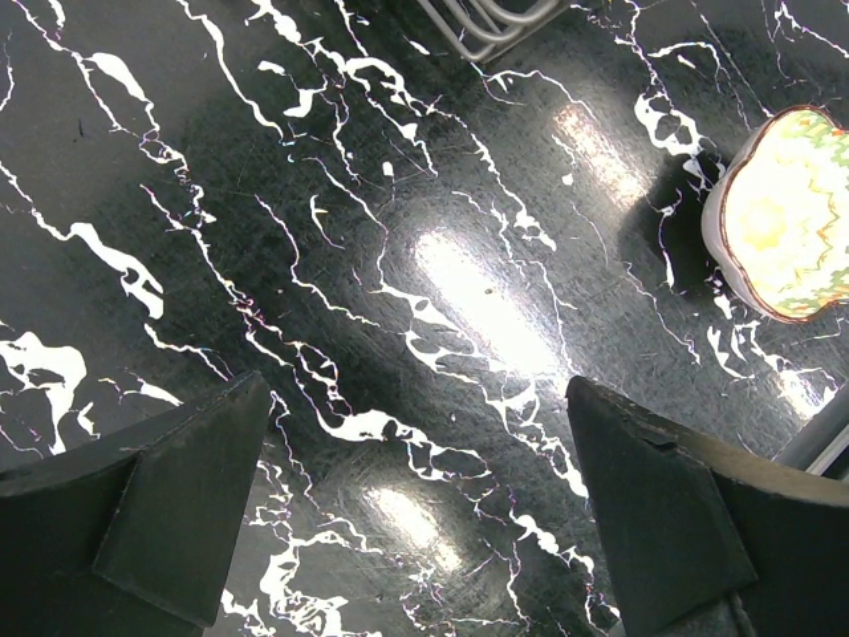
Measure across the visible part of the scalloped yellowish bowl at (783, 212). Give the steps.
Real size: about 9.2 cm
Edge pixels: (774, 116), (774, 319)
Size in pixels = 319 - 116 = 203 px
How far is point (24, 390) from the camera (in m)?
0.22
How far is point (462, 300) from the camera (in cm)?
25.2
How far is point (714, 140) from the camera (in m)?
0.27
